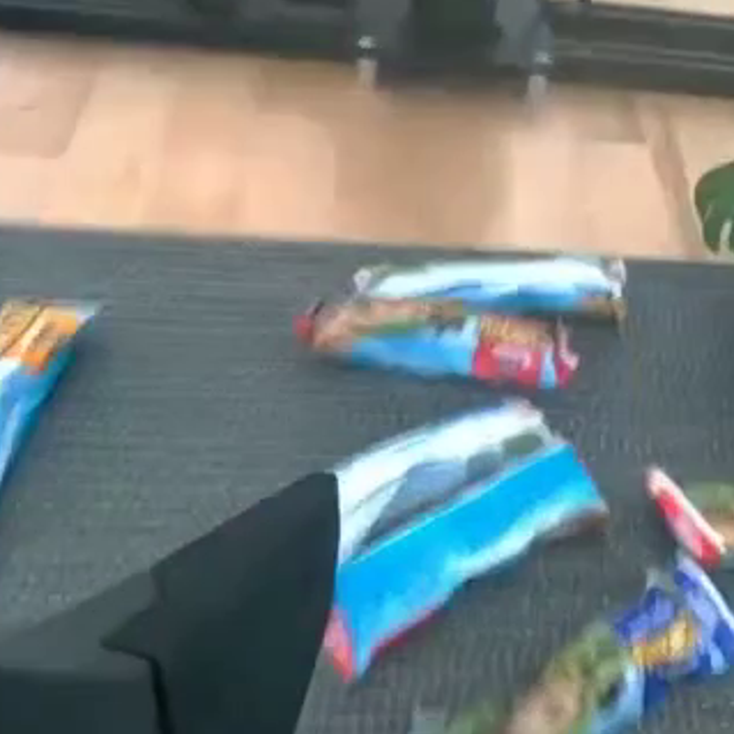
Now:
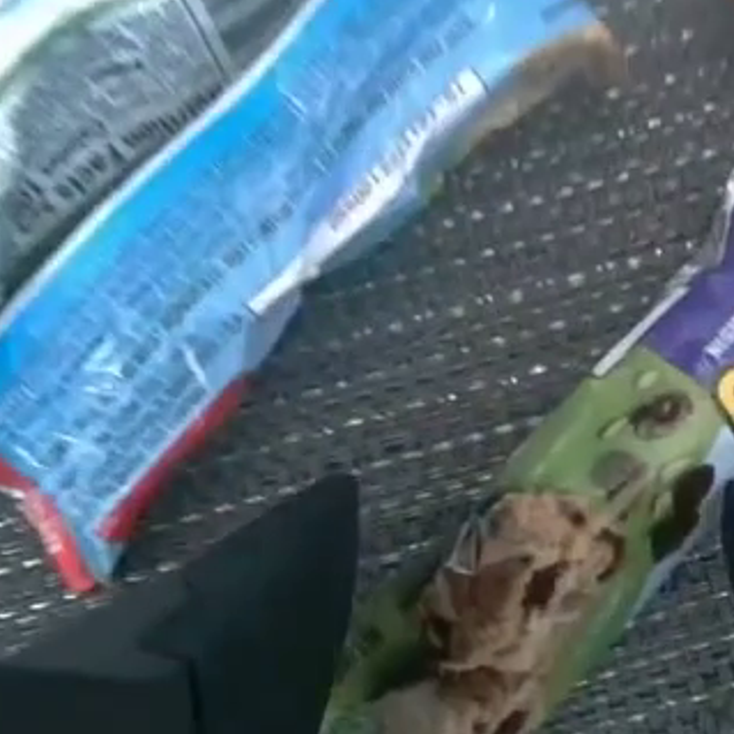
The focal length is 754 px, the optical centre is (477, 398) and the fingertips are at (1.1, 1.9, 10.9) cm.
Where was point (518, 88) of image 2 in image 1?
[572, 524]
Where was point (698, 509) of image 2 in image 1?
[618, 697]
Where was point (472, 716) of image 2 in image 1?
out of view
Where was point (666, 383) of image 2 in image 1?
[612, 643]
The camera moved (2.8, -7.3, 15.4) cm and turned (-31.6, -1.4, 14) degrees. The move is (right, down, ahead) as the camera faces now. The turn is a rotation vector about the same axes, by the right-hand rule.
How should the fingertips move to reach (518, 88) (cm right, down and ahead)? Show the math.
Same point in image 1: (572, 524)
Lens distortion: small
Corrected for the turn = (572, 524) rotated by (31.6, 1.4, -14) degrees = (574, 63)
Shift in x = 574 - 518 = 56 px
Pixels from centre = 574 - 477 = 97 px
Depth = (focal length · move right - pixels from centre · move ahead) / shift = (754 · 2.8 - 97 · 15.4) / 56 = (2111.2 - 1493.8) / 56 = 617.4 / 56 = 11.0 cm
Right of the camera = (x - centre x) · depth / focal length = (518 - 477) · 11.0 / 754 = 0.6 cm
Down from the camera = (y - centre y) · depth / focal length = (88 - 398) · 11.0 / 754 = -4.5 cm
From the fingertips = (right, down, depth) - fingertips = (0.6, -4.5, 11.0) - (1.1, 1.9, 10.9) = (-0.5, -6.4, 0.1) cm
Between the fingers? no
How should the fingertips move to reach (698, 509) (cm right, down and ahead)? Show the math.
Same point in image 1: (618, 697)
Lens distortion: small
Corrected for the turn = (618, 697) rotated by (31.6, 1.4, -14) degrees = (646, 226)
Shift in y = 226 - 509 = -283 px
Pixels from centre = 226 - 398 = -172 px
Depth = (focal length · move down - pixels from centre · move ahead) / shift = (754 · (-7.3) - (-172) · 15.4) / (-283) = (-5504.2 - (-2648.8)) / (-283) = -2855.4 / (-283) = 10.1 cm
Right of the camera = (x - centre x) · depth / focal length = (698 - 477) · 10.1 / 754 = 3.0 cm
Down from the camera = (y - centre y) · depth / focal length = (509 - 398) · 10.1 / 754 = 1.5 cm
From the fingertips = (right, down, depth) - fingertips = (3.0, 1.5, 10.1) - (1.1, 1.9, 10.9) = (1.9, -0.4, -0.8) cm
Between the fingers? yes
